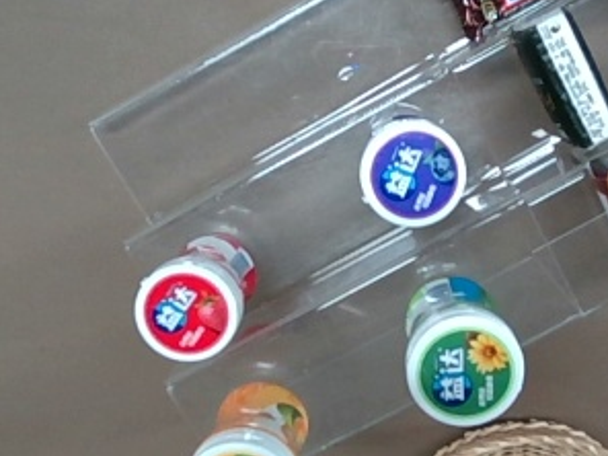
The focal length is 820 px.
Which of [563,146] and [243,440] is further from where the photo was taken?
[563,146]

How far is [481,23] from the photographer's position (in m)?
0.442

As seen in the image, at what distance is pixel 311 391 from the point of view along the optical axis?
1.886ft

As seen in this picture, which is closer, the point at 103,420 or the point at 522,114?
the point at 522,114

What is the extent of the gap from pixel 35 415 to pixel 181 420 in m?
0.108

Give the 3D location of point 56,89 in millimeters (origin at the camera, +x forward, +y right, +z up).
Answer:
(585, -166, 94)

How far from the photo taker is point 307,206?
0.580m

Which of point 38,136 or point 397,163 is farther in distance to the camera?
point 38,136

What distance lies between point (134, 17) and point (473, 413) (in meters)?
0.357

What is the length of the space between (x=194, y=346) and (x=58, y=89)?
24.7 centimetres

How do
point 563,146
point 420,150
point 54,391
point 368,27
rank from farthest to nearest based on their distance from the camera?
point 54,391 > point 368,27 > point 563,146 > point 420,150

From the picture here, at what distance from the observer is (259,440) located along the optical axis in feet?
1.309

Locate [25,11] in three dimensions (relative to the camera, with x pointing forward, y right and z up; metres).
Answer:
(0.578, -0.183, 0.144)

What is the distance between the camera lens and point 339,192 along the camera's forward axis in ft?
1.887

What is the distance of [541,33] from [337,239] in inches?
8.95

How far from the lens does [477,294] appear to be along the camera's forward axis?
41.0 cm

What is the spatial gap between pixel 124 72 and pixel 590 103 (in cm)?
32.2

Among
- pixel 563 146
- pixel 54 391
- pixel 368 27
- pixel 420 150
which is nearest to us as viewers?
pixel 420 150

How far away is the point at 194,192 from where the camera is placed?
0.585 meters

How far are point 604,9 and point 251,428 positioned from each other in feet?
1.179

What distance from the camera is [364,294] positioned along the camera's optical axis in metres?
0.580

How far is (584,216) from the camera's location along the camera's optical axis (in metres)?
0.551

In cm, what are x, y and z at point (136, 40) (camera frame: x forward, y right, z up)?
(57.3, -11.1, 12.6)
